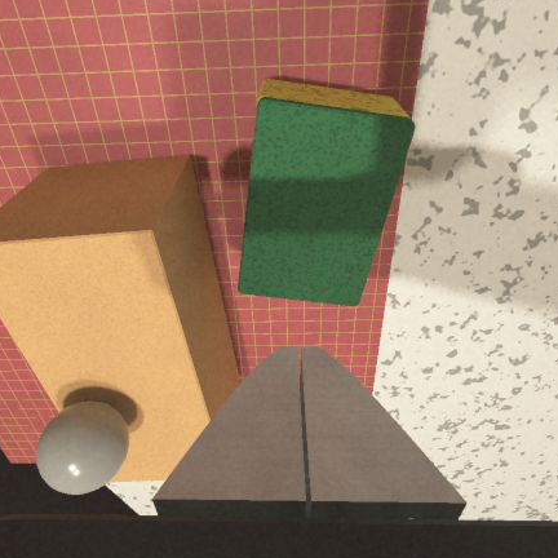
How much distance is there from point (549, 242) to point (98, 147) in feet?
0.847

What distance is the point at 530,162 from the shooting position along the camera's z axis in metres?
0.217

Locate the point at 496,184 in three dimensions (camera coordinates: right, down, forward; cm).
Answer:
(11.7, -5.2, 22.5)

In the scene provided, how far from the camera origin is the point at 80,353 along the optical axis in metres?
0.194

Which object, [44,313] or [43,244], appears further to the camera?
[44,313]

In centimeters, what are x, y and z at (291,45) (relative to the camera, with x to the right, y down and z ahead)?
(0.5, -10.6, 18.4)

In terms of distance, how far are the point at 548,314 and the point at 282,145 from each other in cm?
22.2

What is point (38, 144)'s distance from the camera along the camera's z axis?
0.213m

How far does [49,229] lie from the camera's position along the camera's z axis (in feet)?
0.535

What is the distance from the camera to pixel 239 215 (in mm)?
237

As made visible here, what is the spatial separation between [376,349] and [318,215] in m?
0.145

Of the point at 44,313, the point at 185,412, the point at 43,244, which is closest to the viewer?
the point at 43,244

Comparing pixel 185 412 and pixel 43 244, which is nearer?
pixel 43 244

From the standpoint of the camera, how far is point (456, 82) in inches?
7.62

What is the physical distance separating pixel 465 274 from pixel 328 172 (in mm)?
133

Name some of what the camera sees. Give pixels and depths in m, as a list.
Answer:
- sponge (319, 190): 0.184 m
- box (114, 299): 0.174 m
- ball (83, 447): 0.186 m

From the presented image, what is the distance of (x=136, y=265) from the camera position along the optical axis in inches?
6.45

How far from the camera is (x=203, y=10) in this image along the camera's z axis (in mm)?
176
